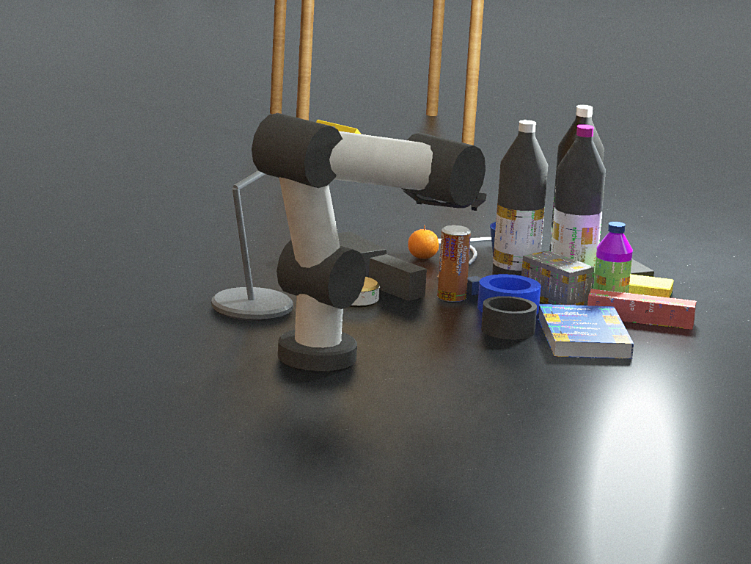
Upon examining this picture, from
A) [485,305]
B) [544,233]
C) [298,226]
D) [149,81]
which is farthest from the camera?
[149,81]

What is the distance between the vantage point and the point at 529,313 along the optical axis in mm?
4034

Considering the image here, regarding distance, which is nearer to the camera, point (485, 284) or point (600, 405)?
point (600, 405)

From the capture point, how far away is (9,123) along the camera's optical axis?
528.3 cm

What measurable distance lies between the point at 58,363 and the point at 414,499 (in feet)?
2.467

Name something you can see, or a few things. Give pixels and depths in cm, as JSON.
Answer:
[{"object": "bottle", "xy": [613, 261], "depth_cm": 419.2}, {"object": "box", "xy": [647, 308], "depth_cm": 414.7}]

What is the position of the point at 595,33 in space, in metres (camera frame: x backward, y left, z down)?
(-6.646, -0.629, -0.711)

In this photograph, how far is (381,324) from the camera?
4071 mm

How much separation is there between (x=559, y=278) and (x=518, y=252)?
117 millimetres

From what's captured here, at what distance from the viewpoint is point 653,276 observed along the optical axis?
4.398 metres

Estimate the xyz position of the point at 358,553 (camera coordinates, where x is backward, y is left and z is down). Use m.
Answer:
(-3.150, 0.022, 0.368)

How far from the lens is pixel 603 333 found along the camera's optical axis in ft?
13.138

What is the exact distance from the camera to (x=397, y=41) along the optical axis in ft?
20.945

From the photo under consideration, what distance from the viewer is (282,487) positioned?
3.353 metres

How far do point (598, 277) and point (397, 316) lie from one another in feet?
1.264

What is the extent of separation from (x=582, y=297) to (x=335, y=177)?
698 millimetres

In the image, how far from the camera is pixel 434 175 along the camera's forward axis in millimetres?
3754

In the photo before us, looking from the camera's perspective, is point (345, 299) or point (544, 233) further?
point (544, 233)
